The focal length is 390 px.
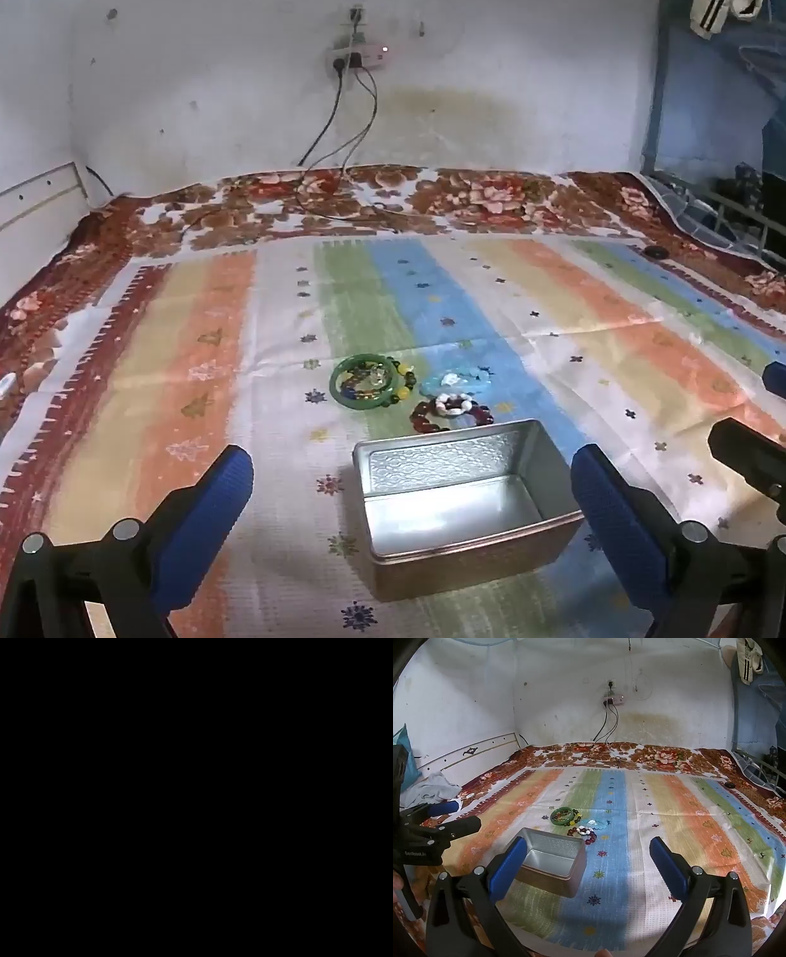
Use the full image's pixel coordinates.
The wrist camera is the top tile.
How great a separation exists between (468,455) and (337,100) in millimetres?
1132

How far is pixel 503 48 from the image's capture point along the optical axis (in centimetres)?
104.7

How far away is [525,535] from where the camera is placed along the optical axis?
19.4cm

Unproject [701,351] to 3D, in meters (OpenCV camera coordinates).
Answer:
(0.495, 0.044, 0.485)

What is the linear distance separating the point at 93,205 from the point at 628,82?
1.997 meters

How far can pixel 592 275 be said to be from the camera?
725 millimetres

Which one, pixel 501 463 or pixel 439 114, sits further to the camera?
pixel 439 114

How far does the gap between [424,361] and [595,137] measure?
4.317 ft

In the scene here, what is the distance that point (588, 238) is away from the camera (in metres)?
0.969

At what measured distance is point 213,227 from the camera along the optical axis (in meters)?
0.880

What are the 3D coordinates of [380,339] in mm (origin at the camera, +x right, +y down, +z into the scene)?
(-15, 25, 497)

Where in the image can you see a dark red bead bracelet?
[450, 414]

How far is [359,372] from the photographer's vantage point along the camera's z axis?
1.432ft

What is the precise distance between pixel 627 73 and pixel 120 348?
179.2cm

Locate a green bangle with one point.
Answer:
(364, 383)

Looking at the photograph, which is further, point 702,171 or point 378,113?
point 702,171

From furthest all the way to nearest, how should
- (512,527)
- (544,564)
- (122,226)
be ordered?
(122,226)
(512,527)
(544,564)

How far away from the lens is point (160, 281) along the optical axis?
63.9 centimetres

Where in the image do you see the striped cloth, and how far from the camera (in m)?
[628,329], 0.542 m

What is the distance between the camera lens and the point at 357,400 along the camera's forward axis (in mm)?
396
